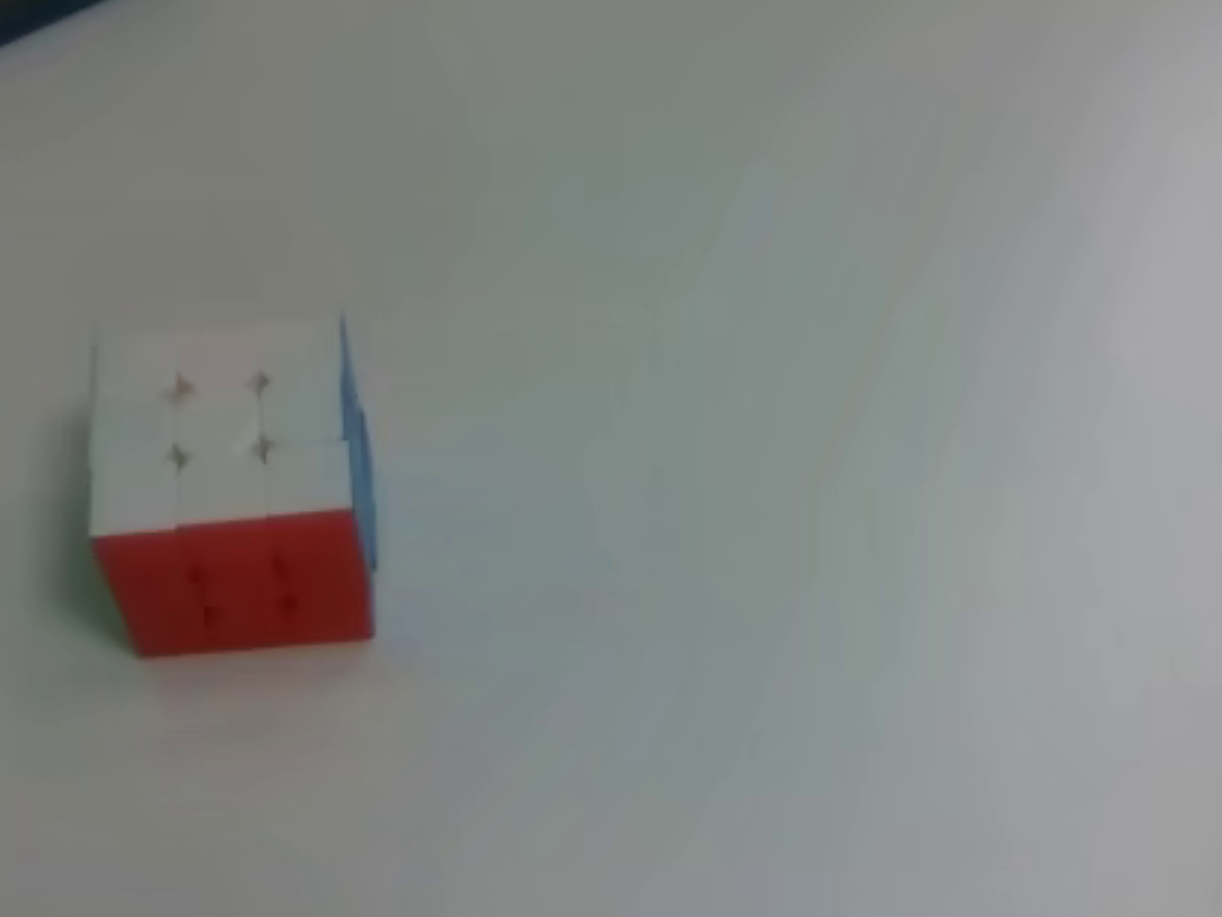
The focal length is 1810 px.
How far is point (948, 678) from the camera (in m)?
0.40
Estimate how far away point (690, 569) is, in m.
0.41
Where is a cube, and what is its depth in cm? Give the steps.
Location: (232, 448)
Endpoints: (220, 334), (242, 649)
Size in pixels = √((242 - 220)² + (649 - 334)²) = 316 px
True size ≈ 7.0 cm
Distance from the camera = focal length · true size / size in pixels = 1810 · 7.0 / 316 = 40.1 cm
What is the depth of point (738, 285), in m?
0.46
